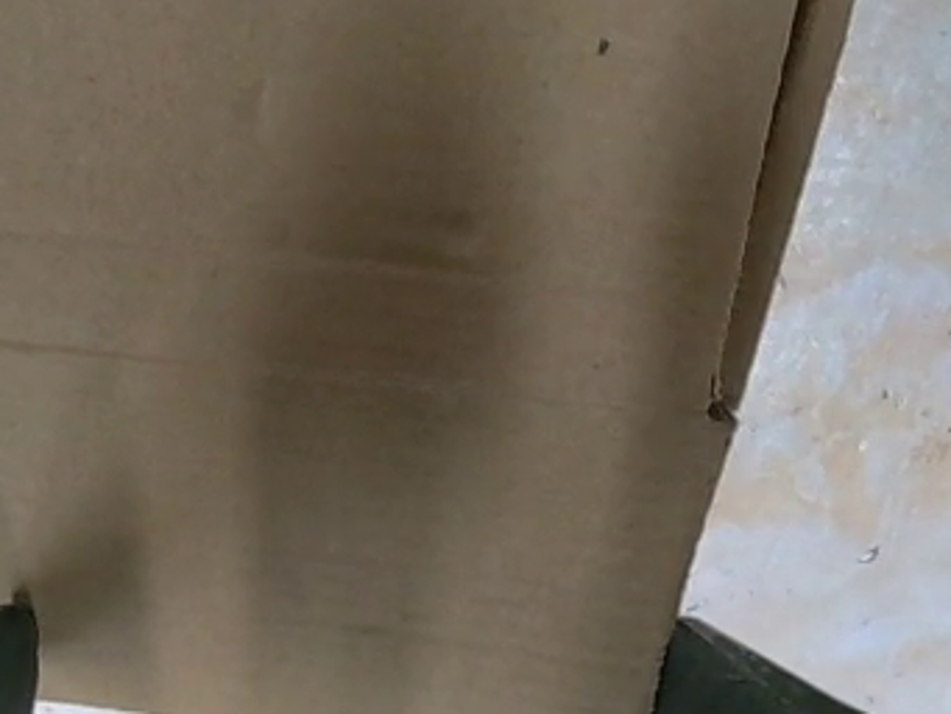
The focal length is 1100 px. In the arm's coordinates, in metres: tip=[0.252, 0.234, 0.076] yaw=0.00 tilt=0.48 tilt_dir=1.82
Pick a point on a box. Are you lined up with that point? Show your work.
Box: pixel (230, 235)
Spot straight below the gripper: (329, 645)
Offset right in the image ≈ -0.010 m
Offset up in the image ≈ 0.057 m
Image right, in the arm's axes = (cos(yaw), sin(yaw)) = (cos(0.00), sin(0.00)) = (1.000, 0.000)
Image up, in the arm's axes = (-sin(yaw), cos(yaw)) = (0.000, 1.000)
Move = offset right · image right + offset up · image up = -0.010 · (1.000, 0.000) + 0.057 · (0.000, 1.000) = (-0.010, 0.057) m
New position = tip + move = (0.252, 0.234) + (-0.010, 0.057) = (0.242, 0.291) m
Length of the move = √((-0.010)² + 0.057²) = 0.058 m
Lined up (within 0.02 m)? 0.058 ≥ 0.02, so no
